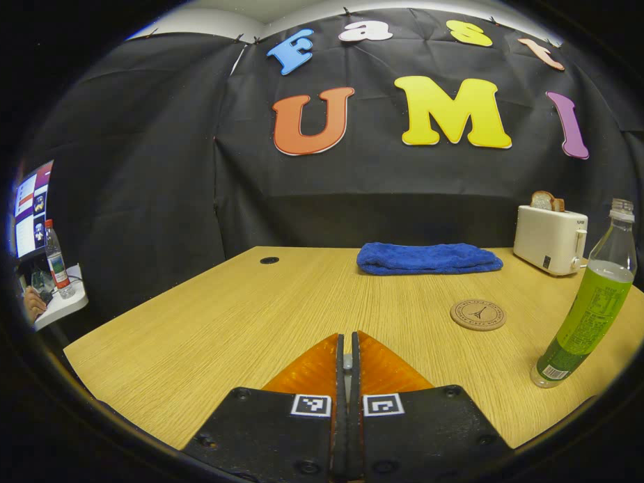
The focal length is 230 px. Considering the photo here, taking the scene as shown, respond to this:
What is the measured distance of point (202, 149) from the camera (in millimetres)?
738

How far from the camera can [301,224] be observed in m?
0.72

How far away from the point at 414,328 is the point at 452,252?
30.0cm

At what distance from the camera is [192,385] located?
16.1 cm

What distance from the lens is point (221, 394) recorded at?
156mm

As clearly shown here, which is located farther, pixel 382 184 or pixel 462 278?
pixel 382 184

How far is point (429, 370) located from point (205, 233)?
87.2 cm

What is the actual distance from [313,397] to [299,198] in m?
0.68

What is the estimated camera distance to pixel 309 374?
9.6 cm

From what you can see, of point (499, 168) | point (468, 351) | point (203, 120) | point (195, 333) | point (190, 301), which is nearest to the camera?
point (468, 351)

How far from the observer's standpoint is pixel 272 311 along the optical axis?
33.8 centimetres

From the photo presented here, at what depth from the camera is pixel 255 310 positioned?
34.0 cm

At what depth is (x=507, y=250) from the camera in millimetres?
484

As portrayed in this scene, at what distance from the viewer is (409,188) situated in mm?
567

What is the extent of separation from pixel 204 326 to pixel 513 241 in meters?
0.81

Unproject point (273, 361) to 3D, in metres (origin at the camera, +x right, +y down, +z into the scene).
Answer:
(-0.060, 0.155, 0.217)

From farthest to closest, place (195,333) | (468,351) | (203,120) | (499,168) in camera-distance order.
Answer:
(203,120) > (499,168) > (195,333) > (468,351)

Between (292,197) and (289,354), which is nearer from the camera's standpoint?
(289,354)

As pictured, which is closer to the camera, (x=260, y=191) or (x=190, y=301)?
(x=190, y=301)

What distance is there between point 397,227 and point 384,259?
7.17 inches

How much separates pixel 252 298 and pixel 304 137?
0.59 m

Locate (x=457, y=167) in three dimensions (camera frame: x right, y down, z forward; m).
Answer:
(0.369, -0.239, 0.504)

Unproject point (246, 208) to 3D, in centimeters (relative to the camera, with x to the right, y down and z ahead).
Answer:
(-29.5, -14.4, 81.7)
